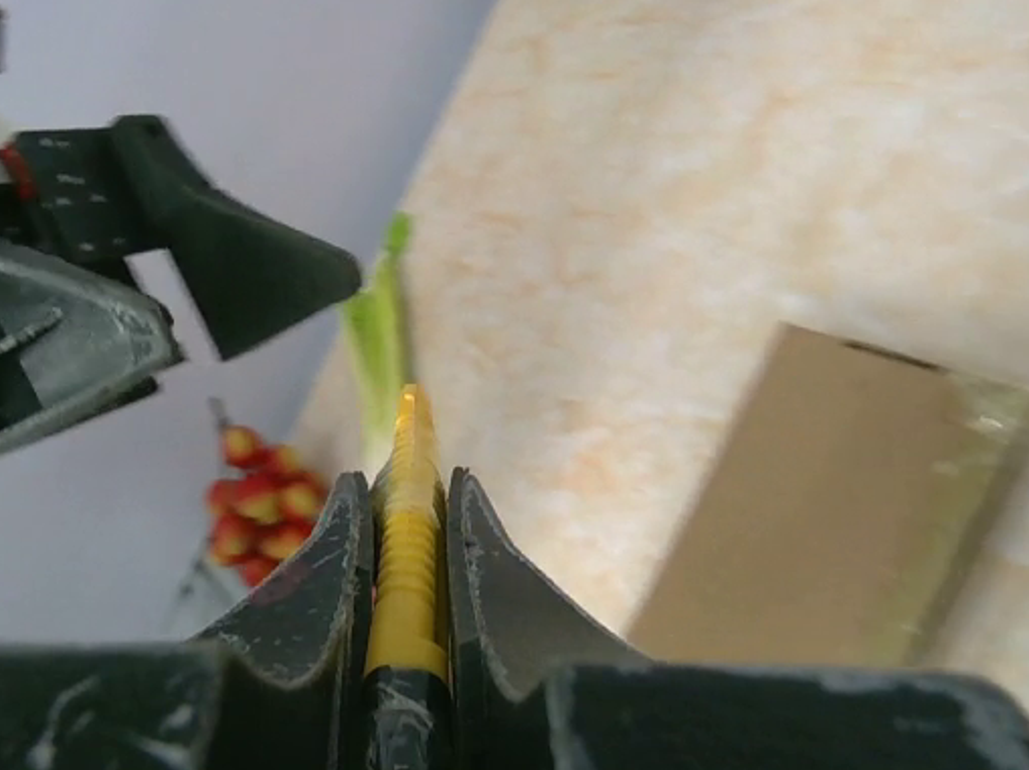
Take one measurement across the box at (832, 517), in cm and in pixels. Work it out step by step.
Actual size ≈ 12.7 cm
Endpoints: (719, 461), (959, 581)
Apparent size = sqrt((959 - 719)^2 + (581 - 461)^2) = 268 px
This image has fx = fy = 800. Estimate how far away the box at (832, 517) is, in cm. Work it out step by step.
Distance = focal length * actual size / apparent size = 800 * 12.7 / 268 = 37.9 cm
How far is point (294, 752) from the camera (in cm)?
5.0
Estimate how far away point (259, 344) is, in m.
0.287
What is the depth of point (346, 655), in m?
0.079
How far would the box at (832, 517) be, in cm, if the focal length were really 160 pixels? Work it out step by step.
Distance = focal length * actual size / apparent size = 160 * 12.7 / 268 = 7.6 cm
